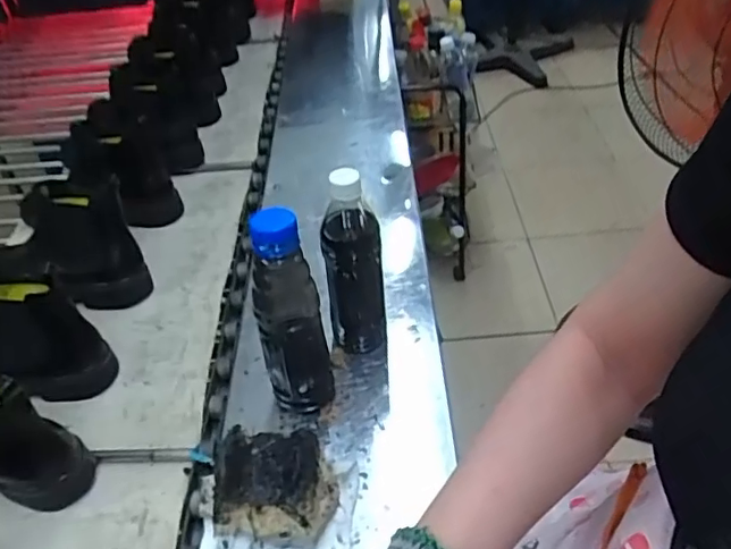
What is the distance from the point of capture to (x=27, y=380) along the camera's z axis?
0.71m

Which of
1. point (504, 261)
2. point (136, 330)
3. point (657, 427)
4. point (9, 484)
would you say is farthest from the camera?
point (504, 261)

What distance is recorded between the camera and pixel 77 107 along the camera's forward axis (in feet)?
4.37

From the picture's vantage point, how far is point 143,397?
0.72m

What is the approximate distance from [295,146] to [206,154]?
0.514ft

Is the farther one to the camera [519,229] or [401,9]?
[519,229]

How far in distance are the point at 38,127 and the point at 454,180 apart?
954 mm

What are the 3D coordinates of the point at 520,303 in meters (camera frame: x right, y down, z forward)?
(0.451, 0.084, 1.864)

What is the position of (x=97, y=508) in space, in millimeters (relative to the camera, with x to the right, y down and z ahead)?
(-261, 228, 622)

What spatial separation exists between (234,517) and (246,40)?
3.923ft

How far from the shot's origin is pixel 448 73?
1.45 metres

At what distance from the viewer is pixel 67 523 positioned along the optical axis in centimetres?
61.3

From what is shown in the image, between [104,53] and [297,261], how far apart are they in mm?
1237

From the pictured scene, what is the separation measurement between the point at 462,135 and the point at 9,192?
988mm

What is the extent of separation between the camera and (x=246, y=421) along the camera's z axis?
639mm

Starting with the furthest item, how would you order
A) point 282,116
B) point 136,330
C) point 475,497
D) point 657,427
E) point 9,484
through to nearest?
point 282,116 > point 136,330 > point 9,484 > point 475,497 > point 657,427

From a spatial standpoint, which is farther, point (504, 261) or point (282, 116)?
point (504, 261)

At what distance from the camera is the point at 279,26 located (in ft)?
5.09

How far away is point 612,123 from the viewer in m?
2.07

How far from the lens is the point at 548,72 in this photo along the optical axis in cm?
269.2

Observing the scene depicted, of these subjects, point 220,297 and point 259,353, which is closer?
point 259,353

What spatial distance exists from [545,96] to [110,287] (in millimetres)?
2004

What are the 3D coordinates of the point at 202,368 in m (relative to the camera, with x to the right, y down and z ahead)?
(-0.189, 0.109, 0.742)
